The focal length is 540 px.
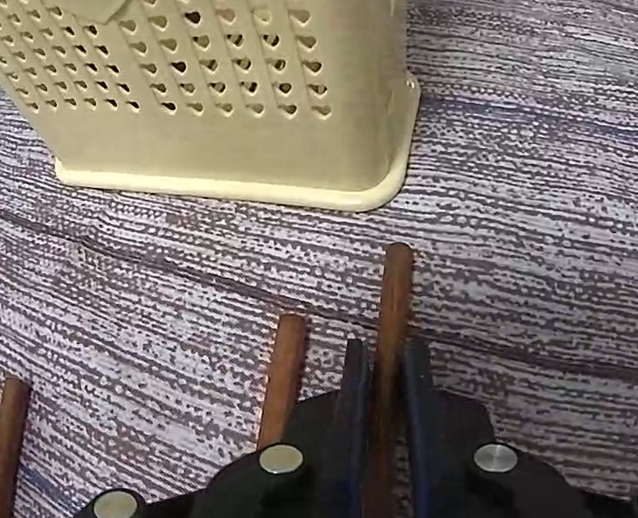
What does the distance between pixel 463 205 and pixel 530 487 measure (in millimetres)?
94

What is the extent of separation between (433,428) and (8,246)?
0.536ft

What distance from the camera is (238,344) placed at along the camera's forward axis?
14.1 centimetres

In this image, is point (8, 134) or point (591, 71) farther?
point (8, 134)

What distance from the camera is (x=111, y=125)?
154 millimetres

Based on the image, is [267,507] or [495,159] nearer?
[267,507]

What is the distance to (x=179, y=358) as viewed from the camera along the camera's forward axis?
0.465ft

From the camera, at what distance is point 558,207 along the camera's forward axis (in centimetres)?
14.5

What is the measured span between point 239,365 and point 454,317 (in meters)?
0.057

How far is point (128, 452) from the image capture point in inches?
5.08

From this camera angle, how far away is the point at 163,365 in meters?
0.141

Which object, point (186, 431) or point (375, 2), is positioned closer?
point (375, 2)

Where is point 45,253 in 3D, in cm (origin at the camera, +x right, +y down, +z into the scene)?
(-9.6, 0.0, 17.0)

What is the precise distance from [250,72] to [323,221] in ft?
0.169

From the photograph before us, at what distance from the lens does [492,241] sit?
0.142 m

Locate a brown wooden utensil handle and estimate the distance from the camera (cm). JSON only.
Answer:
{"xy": [393, 302], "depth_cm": 13.6}

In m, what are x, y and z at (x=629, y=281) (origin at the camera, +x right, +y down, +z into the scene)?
(0.084, 0.007, 0.128)

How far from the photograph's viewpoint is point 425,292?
13.9 cm
